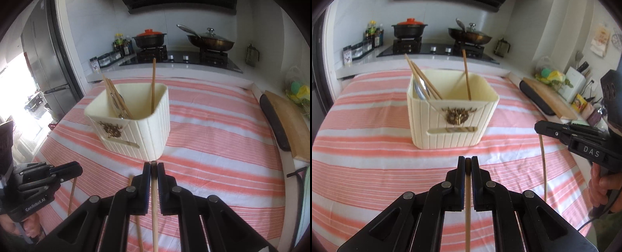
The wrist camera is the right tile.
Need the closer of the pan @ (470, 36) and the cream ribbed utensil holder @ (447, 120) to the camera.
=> the cream ribbed utensil holder
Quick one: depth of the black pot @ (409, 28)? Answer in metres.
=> ~0.509 m
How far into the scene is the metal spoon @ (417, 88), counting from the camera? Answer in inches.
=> ~8.9 in
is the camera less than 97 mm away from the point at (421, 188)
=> no
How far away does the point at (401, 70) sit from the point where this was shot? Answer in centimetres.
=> ~47.6 cm
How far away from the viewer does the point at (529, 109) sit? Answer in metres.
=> ~0.490 m
